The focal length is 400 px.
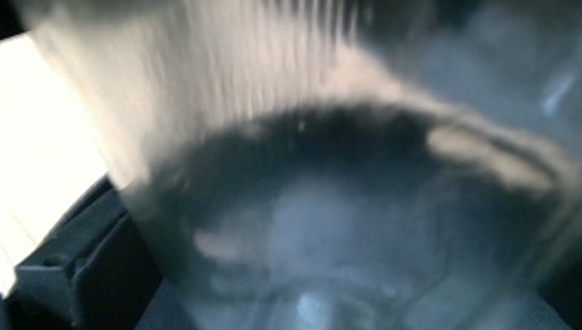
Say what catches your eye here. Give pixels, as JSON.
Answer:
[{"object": "glass", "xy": [354, 155]}]

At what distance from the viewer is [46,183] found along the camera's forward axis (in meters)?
0.232

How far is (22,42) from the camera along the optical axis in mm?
337

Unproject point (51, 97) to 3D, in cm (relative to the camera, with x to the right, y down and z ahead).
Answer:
(-17.1, -4.8, 28.7)

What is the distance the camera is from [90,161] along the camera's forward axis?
0.799 ft

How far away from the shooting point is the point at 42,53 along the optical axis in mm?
319

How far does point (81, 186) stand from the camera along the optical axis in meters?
0.230

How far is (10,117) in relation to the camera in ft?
0.894

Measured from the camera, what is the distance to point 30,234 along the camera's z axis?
20.7 centimetres

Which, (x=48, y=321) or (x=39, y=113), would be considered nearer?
(x=48, y=321)

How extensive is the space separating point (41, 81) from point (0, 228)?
13.6 cm

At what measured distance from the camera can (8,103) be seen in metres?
0.284

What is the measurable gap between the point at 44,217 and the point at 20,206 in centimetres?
1.8

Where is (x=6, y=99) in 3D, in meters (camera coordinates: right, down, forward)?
(-0.202, -0.047, 0.286)
